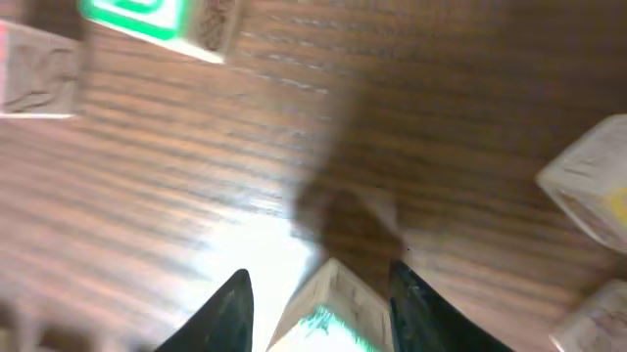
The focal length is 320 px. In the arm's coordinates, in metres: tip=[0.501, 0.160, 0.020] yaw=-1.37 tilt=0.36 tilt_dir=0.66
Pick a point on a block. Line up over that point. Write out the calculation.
Block: pixel (331, 312)
Going straight down, the gripper lands at: (312, 285)
Offset right in the picture ~ 0.006 m
Offset up in the picture ~ -0.003 m
Picture right, in the arm's axes = (cos(yaw), sin(yaw)) = (cos(-1.37), sin(-1.37)) = (0.199, -0.980)
Picture up, in the arm's axes = (-sin(yaw), cos(yaw)) = (0.980, 0.199)
Move = offset right * picture right + offset up * picture up = 0.006 * (0.199, -0.980) + (-0.003) * (0.980, 0.199) = (-0.002, -0.006) m
Target = tip + move = (0.501, 0.160) + (-0.002, -0.006) = (0.499, 0.154) m
Length of the move = sqrt((-0.002)**2 + (-0.006)**2) = 0.006 m
Lined up to begin with (within 0.02 m)? 0.006 < 0.02, so yes
